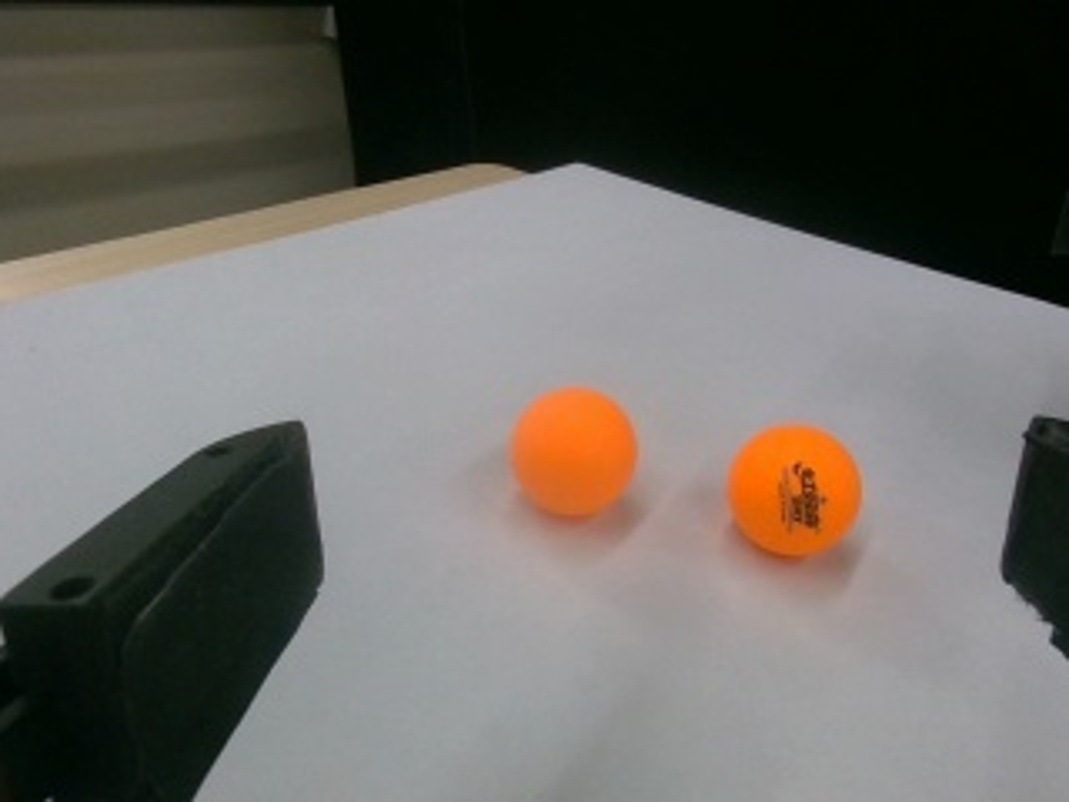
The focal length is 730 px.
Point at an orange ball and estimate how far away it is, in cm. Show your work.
Position in the image: (576, 439)
Opposite edges: (574, 389), (574, 516)
Apparent size = 516 - 389 = 127 px
Actual size ≈ 3.9 cm
Depth = focal length × actual size / apparent size = 730 × 3.9 / 127 = 22.4 cm
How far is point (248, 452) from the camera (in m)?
0.077
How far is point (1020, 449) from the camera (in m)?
0.305
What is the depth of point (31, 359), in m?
0.277
